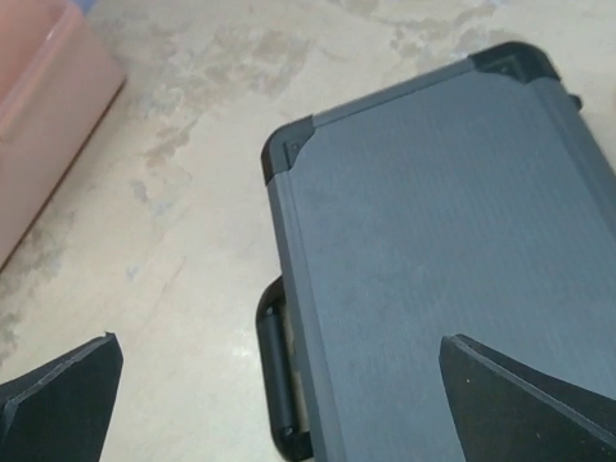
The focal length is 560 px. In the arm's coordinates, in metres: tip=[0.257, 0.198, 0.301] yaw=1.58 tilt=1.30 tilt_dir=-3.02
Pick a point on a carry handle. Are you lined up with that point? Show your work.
Carry handle: pixel (288, 436)
Where the gripper would land if lowered vertically: (420, 441)
Error right in the image ≈ -0.109 m
Error up in the image ≈ 0.022 m
Image right, in the arm's axes = (cos(yaw), sin(yaw)) = (cos(1.58), sin(1.58)) = (-0.009, 1.000)
Image up, in the arm's axes = (-sin(yaw), cos(yaw)) = (-1.000, -0.009)
Move = error right × image right + error up × image up = -0.109 × (-0.009, 1.000) + 0.022 × (-1.000, -0.009) = (-0.021, -0.109) m
New position = tip + move = (0.257, 0.198) + (-0.021, -0.109) = (0.236, 0.089) m
Length of the move = √((-0.021)² + (-0.109)²) = 0.111 m
Lined up (within 0.02 m)? 0.111 ≥ 0.02, so no
